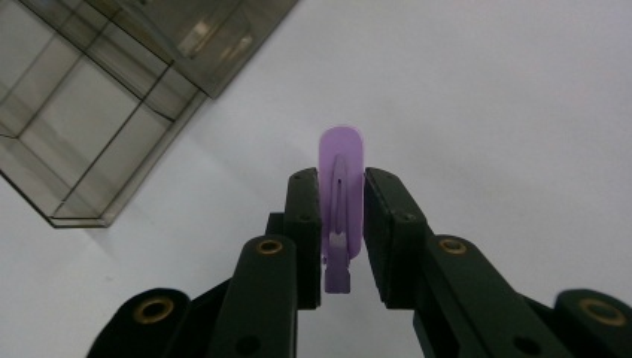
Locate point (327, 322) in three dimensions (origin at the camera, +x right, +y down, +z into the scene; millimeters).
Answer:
(5, 66, 147)

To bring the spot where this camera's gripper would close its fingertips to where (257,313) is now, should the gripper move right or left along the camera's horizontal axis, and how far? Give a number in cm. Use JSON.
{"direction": "left", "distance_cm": 1.8}

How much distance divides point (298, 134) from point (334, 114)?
0.068ft

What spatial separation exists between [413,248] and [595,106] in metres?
0.139

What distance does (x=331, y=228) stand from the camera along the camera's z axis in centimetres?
9.2

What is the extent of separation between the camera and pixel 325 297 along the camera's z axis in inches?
5.88

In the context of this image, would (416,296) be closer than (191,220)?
Yes

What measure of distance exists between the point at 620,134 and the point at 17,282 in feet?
0.994

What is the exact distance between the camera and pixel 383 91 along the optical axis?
161 millimetres

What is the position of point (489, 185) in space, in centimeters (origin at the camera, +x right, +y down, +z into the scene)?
(8.0, 0.3, 14.8)

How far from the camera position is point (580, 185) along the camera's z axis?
14.4 centimetres

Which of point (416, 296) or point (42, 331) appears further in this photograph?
point (42, 331)

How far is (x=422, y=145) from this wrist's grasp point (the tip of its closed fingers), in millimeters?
64

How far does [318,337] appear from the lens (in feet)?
0.481

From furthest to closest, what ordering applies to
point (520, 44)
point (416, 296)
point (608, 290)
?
1. point (520, 44)
2. point (608, 290)
3. point (416, 296)

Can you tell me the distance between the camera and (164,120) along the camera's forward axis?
17.0cm

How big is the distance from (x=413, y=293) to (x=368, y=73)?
11.8cm

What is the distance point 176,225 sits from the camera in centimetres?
16.2

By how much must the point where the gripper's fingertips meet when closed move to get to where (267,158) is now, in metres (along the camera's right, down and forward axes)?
(-0.033, -0.016, 0.050)

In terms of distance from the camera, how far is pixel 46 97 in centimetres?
18.1

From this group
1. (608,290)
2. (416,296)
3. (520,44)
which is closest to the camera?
(416,296)

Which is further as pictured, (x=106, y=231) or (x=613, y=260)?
(x=106, y=231)

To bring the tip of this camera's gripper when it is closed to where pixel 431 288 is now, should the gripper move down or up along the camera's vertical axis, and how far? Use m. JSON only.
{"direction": "down", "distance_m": 0.017}

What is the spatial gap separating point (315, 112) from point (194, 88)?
2.56 inches

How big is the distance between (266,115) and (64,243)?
12.5 cm

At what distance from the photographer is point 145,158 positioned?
168 millimetres

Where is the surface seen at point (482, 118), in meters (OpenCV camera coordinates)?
(0.079, -0.029, 0.154)
